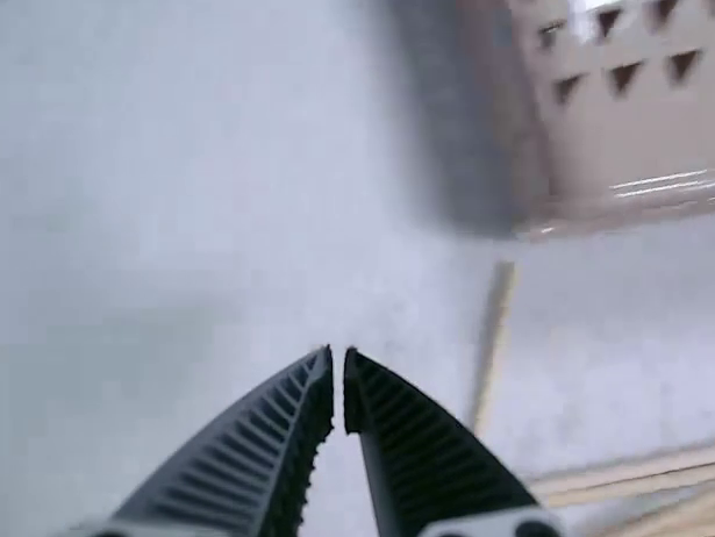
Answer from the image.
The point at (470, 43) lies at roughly 8.8 inches from the camera.
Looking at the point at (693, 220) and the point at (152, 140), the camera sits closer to the point at (693, 220).
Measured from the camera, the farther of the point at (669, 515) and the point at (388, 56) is the point at (388, 56).
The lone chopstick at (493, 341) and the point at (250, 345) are 4.0 inches apart.
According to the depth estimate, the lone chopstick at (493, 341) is 8.3 inches from the camera.
